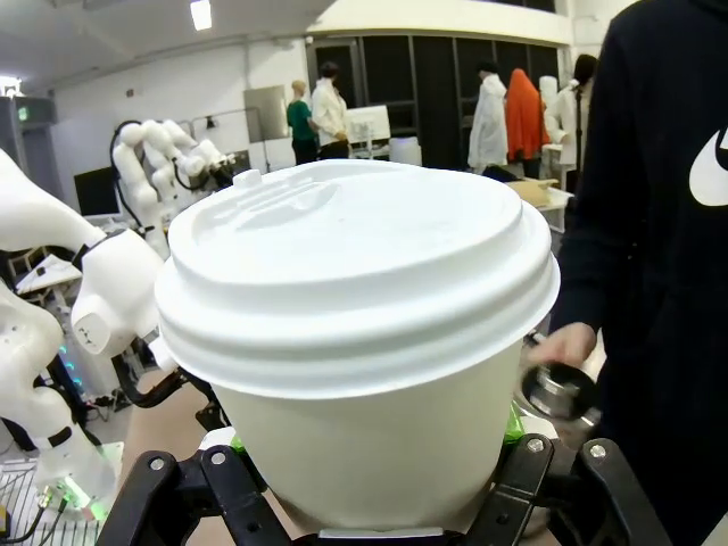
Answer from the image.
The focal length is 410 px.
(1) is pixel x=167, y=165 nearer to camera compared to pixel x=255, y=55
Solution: yes
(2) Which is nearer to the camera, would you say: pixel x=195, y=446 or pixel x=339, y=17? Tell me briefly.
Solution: Pixel x=195, y=446, it seems.
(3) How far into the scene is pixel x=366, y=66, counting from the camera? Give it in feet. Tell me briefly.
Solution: Roughly 19.2 feet.
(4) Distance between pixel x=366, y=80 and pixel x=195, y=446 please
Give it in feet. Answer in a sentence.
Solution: They're about 20.7 feet apart.
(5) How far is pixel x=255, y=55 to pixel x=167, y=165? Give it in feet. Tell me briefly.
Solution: Roughly 12.9 feet.
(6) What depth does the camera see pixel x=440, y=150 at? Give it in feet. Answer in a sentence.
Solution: The depth is 21.6 feet.
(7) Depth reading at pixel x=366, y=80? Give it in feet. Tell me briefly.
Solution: About 19.5 feet.
